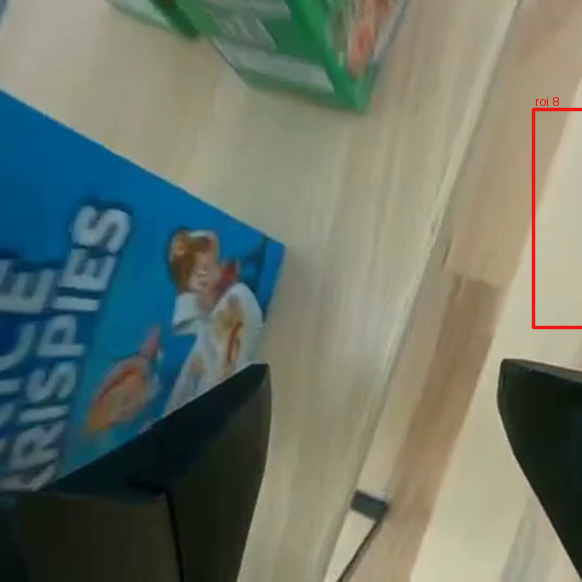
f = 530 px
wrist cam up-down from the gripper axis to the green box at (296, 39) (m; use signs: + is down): -0.07
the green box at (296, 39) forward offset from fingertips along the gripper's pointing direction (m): 0.04
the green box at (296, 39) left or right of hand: left
